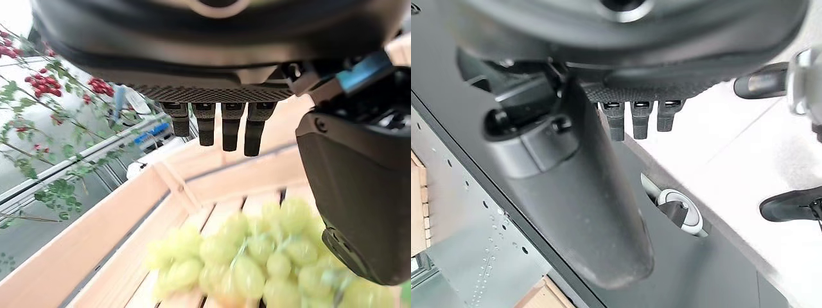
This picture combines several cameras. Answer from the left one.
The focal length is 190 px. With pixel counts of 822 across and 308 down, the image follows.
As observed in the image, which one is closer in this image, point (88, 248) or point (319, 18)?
point (319, 18)

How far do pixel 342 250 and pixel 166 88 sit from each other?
0.325 ft

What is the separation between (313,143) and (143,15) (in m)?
0.064

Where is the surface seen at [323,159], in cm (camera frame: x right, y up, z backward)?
(3.9, 0.0, -7.1)

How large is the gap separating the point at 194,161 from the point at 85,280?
0.228 meters

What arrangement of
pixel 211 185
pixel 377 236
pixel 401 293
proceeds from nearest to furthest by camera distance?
1. pixel 377 236
2. pixel 401 293
3. pixel 211 185

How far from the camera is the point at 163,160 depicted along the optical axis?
0.375m

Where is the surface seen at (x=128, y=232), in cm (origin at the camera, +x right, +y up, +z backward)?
(-14.2, -11.6, -31.9)

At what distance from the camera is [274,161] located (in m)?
0.285

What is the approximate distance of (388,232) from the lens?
6.3 cm

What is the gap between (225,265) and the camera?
0.177m

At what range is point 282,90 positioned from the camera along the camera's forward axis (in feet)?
0.230

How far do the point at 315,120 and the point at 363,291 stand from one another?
0.116m

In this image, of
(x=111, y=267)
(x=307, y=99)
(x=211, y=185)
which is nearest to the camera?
(x=307, y=99)

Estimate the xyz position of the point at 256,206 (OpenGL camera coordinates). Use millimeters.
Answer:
(60, -68, -295)

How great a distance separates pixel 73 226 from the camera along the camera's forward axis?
278mm

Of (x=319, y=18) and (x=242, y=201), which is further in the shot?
(x=242, y=201)

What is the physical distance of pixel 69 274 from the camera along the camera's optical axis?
0.255 meters

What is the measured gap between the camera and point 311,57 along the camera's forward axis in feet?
0.171

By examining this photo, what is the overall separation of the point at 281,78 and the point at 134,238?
13.19 inches

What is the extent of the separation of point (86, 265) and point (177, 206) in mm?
163

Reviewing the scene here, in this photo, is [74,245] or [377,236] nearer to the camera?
[377,236]

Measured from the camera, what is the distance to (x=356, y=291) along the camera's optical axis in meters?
0.117
